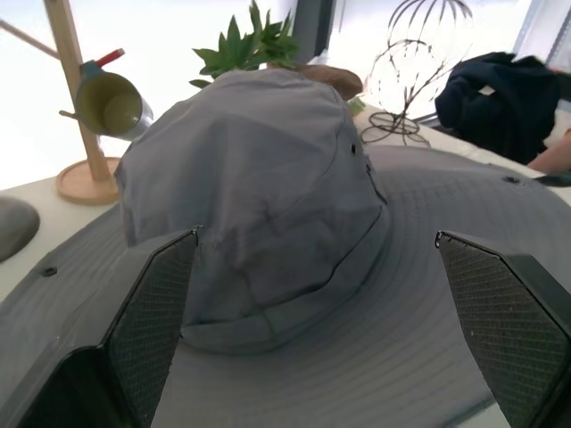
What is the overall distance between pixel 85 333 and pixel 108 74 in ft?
1.55

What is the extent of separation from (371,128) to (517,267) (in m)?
0.77

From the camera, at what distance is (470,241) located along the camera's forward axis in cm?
9.0

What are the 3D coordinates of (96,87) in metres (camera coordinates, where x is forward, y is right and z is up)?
(0.442, -0.237, 0.160)

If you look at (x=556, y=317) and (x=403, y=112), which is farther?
(x=403, y=112)

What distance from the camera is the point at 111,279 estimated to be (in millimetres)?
70

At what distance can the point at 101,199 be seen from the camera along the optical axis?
0.52m

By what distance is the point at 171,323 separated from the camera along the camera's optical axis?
86 mm

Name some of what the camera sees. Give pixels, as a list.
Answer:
- crown [260, 196]

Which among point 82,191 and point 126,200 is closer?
point 126,200

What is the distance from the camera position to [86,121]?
0.44 m

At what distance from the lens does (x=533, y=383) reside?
0.218ft

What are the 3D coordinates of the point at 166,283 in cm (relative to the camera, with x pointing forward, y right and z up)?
(8.2, -2.8, -1.6)

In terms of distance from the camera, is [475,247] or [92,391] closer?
[92,391]

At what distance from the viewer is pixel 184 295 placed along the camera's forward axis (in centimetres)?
9.6

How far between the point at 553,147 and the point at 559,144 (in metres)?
0.01

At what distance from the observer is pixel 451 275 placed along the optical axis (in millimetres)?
99
